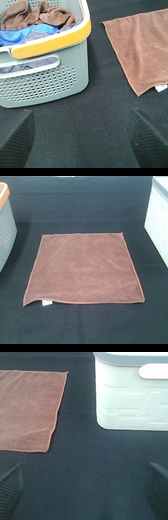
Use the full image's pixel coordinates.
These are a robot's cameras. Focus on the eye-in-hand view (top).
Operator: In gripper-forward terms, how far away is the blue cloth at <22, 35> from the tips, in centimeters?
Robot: 38.5 cm
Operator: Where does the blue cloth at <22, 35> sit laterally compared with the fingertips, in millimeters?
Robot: left 155 mm
